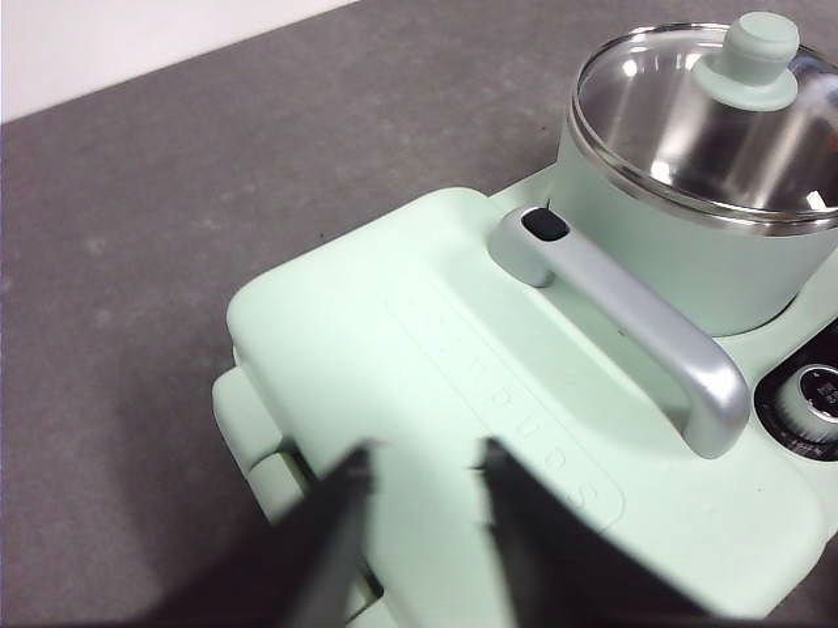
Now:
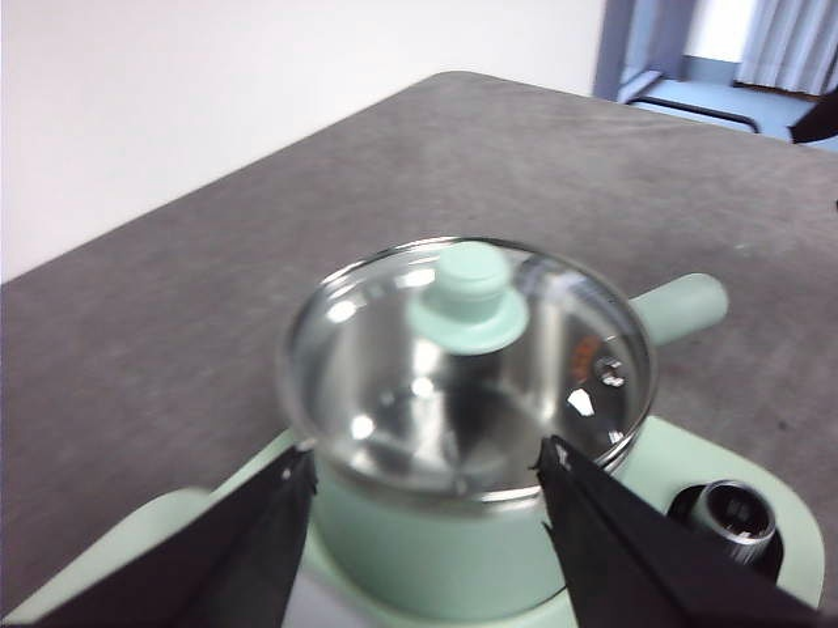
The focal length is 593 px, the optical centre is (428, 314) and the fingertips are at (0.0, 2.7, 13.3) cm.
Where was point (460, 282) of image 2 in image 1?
[755, 42]
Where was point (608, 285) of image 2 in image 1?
out of view
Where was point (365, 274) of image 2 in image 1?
[658, 42]
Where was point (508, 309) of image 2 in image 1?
[783, 81]
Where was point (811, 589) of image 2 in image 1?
out of view
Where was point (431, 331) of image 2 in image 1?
[712, 86]
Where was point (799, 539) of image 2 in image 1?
out of view
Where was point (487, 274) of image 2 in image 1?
[780, 40]
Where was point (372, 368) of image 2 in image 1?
[630, 132]
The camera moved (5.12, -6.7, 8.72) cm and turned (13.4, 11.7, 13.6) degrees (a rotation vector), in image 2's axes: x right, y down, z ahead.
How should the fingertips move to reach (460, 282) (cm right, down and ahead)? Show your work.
Same point in image 1: (755, 42)
Lens distortion: small
Without the rotation = (755, 42) rotated by (-13.4, -11.7, -13.6) degrees = (548, 164)
Parallax in y = 164 - 282 = -118 px
Pixels from centre = 164 - 314 = -150 px
Depth = (focal length · move down - pixels from centre · move ahead) / parallax = (593 · (-6.7) - (-150) · 8.72) / (-118) = (-3973.1 - (-1308)) / (-118) = -2665.1 / (-118) = 22.6 cm
Right of the camera = (x - centre x) · depth / focal length = (460 - 428) · 22.6 / 593 = 1.2 cm
Down from the camera = (y - centre y) · depth / focal length = (282 - 314) · 22.6 / 593 = -1.2 cm
From the fingertips = (right, down, depth) - fingertips = (1.2, -1.2, 22.6) - (0.0, 2.7, 13.3) = (1.2, -3.9, 9.3) cm
Between the fingers? no
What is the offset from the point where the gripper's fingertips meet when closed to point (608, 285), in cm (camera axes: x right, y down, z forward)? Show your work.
Same point in image 1: out of view, so can't triangulate
Depth by eye ≈ 27.9 cm
Right of the camera = (x - centre x) · depth / focal length = (608 - 428) · 27.9 / 593 = 8.5 cm
Down from the camera = (y - centre y) · depth / focal length = (285 - 314) · 27.9 / 593 = -1.4 cm
From the fingertips = (right, down, depth) - fingertips = (8.5, -1.4, 27.9) - (0.0, 2.7, 13.3) = (8.5, -4.1, 14.6) cm
Between the fingers? no
